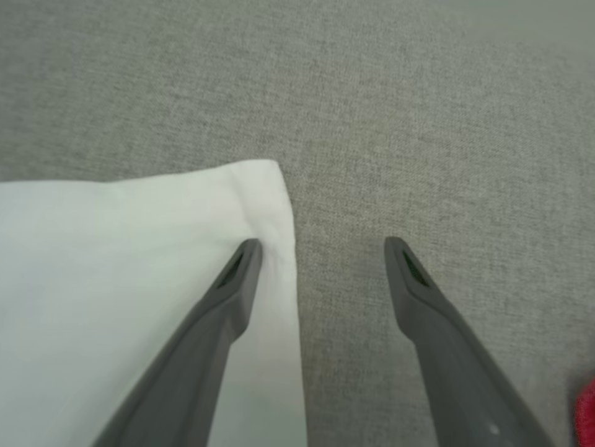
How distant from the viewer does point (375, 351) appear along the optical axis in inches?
4.04

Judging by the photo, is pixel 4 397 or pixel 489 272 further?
pixel 489 272

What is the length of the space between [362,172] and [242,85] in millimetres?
59

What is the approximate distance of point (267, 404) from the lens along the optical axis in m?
0.10

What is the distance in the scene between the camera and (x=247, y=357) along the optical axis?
0.10 meters

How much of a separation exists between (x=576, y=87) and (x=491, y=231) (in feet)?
0.36

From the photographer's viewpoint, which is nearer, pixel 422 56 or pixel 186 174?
pixel 186 174

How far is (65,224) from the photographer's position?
9.9 cm

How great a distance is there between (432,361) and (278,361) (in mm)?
49

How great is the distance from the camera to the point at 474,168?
0.415 ft

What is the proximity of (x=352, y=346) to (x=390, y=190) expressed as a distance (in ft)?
0.19

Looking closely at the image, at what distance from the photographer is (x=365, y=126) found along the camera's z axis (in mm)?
124

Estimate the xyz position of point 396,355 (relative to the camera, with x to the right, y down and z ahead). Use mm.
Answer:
(34, 45, 103)

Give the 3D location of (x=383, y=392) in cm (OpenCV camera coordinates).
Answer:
(2.8, 5.6, 10.0)

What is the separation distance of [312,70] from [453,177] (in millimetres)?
74

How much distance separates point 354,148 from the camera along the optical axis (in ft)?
0.40

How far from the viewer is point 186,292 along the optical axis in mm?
99

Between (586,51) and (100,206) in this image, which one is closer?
(100,206)

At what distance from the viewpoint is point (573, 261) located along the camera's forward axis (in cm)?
12.2

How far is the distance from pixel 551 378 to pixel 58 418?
165mm

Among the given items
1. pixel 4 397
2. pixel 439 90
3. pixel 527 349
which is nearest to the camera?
pixel 4 397

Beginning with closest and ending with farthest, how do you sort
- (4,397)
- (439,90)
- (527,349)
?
(4,397)
(527,349)
(439,90)

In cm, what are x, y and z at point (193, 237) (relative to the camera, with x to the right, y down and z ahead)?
(-3.5, 0.5, 10.3)
